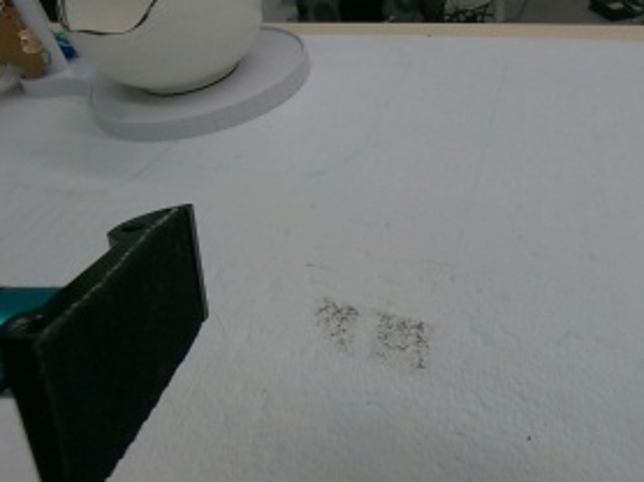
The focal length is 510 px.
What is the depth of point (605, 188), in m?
0.25
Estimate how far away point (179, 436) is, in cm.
17.5
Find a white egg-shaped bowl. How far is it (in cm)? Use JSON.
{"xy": [161, 10], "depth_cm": 29.9}
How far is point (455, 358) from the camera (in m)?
0.19
